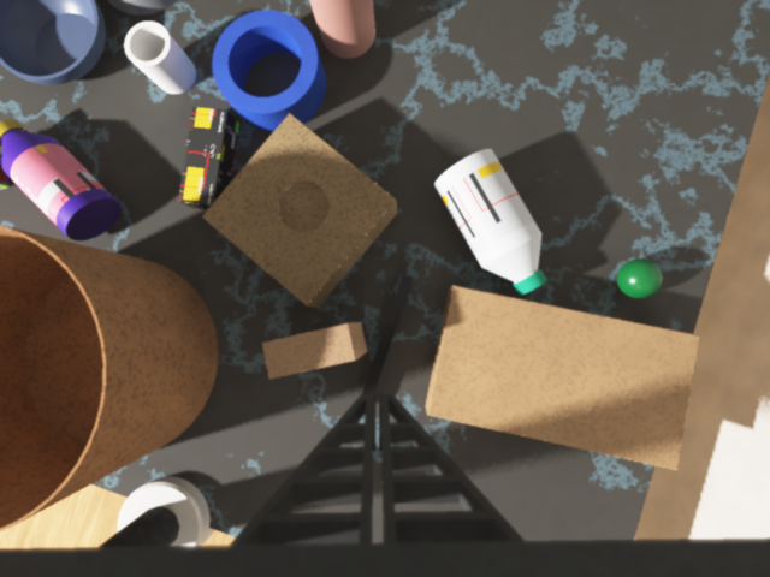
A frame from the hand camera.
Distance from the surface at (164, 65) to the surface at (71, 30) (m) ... 0.163 m
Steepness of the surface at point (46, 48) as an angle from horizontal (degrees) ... 0 degrees
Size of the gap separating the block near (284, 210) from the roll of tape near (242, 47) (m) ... 0.011 m
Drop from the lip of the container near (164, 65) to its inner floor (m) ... 0.056 m
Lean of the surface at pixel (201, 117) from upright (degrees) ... 90 degrees
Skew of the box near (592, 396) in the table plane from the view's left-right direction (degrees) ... 12 degrees
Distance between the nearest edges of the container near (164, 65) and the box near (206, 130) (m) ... 0.042 m
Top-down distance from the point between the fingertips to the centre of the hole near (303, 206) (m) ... 0.166 m
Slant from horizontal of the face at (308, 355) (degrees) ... 0 degrees
